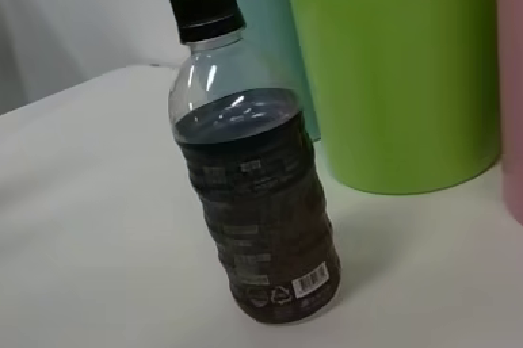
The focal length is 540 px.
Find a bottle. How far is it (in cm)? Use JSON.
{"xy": [247, 148], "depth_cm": 25.0}
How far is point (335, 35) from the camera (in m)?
0.35
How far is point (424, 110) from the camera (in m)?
0.37
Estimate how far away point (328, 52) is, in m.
0.36
